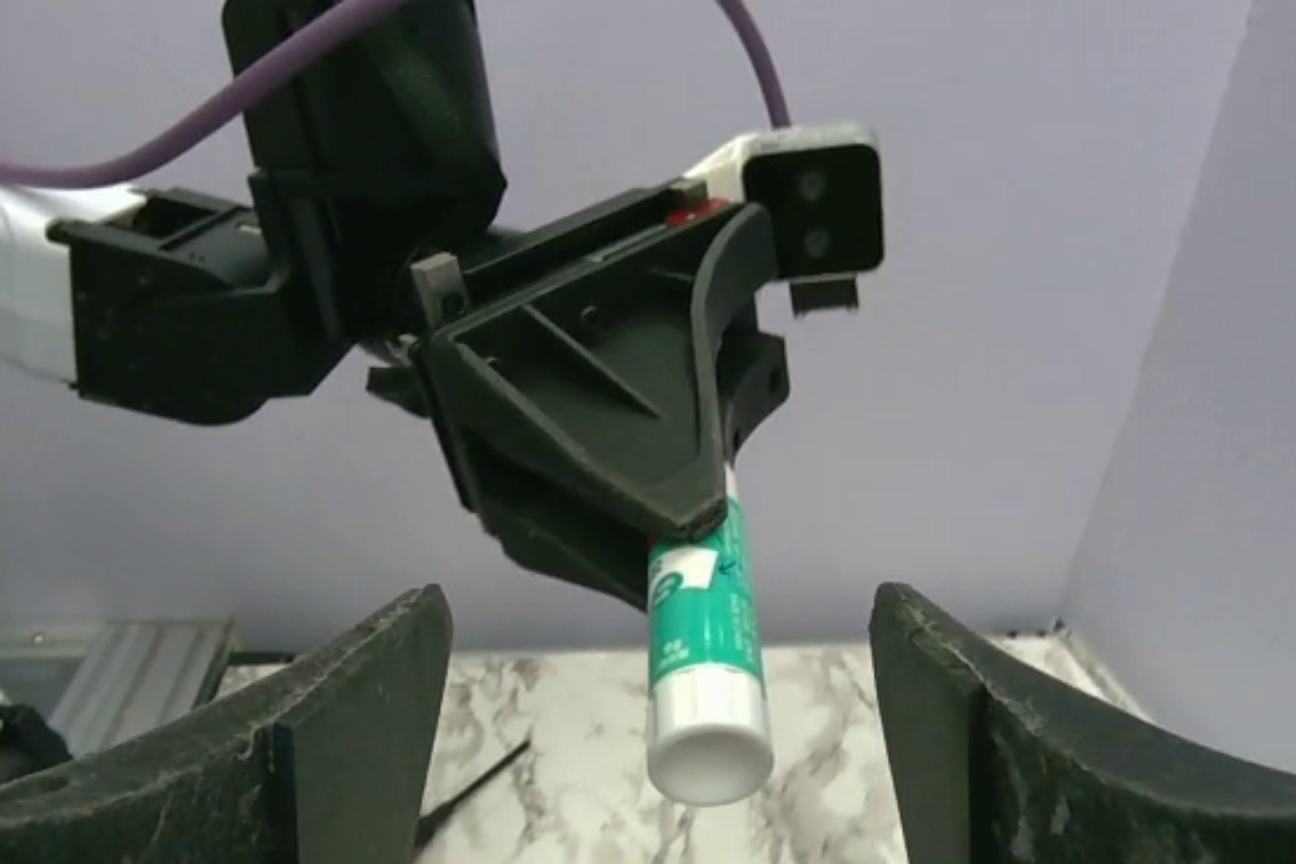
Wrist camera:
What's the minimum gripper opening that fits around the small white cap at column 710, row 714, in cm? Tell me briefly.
Measured across, the small white cap at column 710, row 714 comes to 1.8 centimetres.
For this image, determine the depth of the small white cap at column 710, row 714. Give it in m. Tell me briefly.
Measured from the camera, the small white cap at column 710, row 714 is 0.135 metres away.
